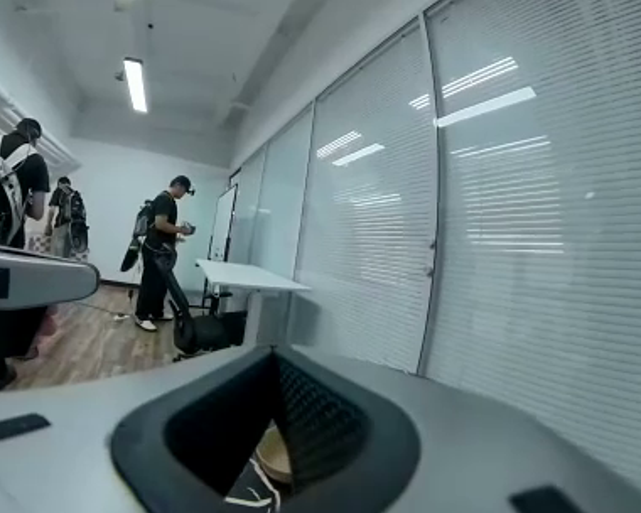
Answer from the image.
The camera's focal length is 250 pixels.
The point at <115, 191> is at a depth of 3.35m.
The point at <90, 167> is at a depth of 3.05m.
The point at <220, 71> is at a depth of 2.75m.
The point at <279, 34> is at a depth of 2.24m.
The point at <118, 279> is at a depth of 3.53m.
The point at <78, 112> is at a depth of 2.71m.
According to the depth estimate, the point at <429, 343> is 0.95m from the camera.
